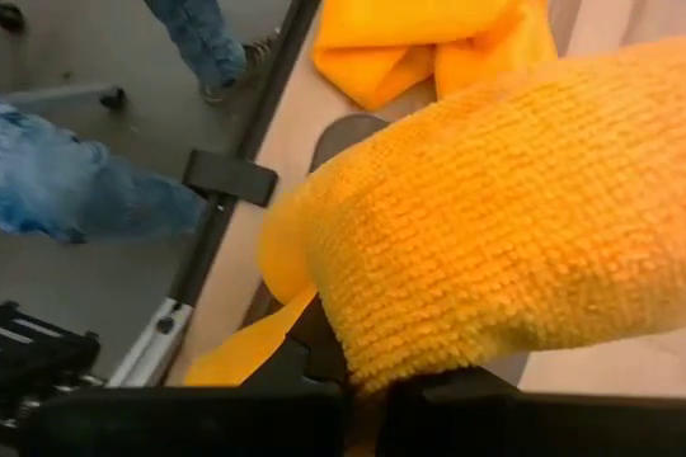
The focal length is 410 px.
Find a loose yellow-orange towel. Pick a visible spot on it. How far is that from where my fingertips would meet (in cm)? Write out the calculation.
Where the fingertips would meet: pixel (355, 300), depth ≈ 10.9 cm
Loose yellow-orange towel: pixel (417, 46), depth ≈ 27.8 cm
Ahead = object depth - fingertip depth = 27.8 - 10.9 = 16.9 cm
Right of the fingertips ≈ 5.9 cm
Down from the fingertips ≈ -14.4 cm
Straight-line distance = √(ahead² + right² + down²) = √(16.9² + 5.9² + (-14.4)²) = 23.0 cm
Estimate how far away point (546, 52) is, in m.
0.281
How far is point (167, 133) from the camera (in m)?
1.038
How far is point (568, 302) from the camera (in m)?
0.067
